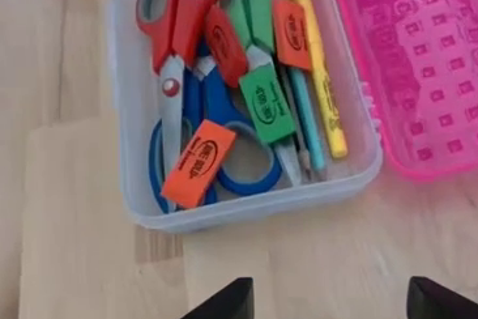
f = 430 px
1. In the camera's view, which way, left or right, should the orange eraser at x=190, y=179 be pushed to move it away from the gripper?
Left
2. To measure how far the orange eraser is from the gripper, holding the tape's zero end at the gripper, which way would the tape run as seen from the camera, left or right?
Left
